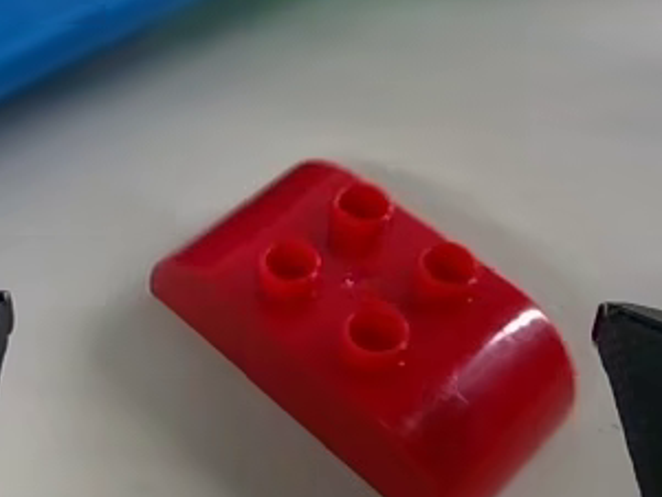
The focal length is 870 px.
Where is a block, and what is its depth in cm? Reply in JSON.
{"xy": [385, 337], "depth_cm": 12.5}
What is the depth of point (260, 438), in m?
0.13
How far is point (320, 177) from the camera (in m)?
0.14
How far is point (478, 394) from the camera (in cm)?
12.1
